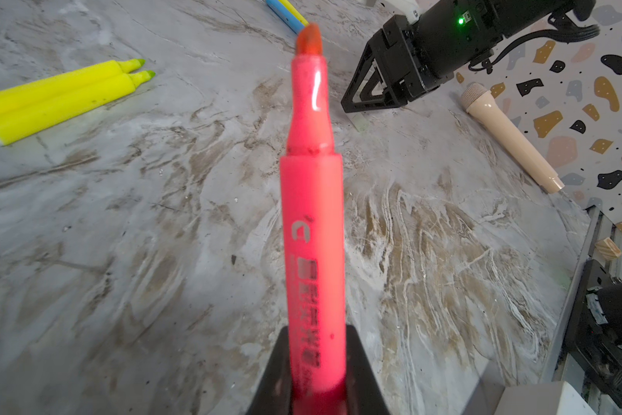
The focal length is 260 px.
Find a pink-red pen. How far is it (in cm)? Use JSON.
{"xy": [313, 209], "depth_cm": 5.7}
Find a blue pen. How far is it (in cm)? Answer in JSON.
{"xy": [283, 16], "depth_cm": 40.6}
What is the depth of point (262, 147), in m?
0.26
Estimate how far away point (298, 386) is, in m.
0.06
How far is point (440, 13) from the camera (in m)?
0.22
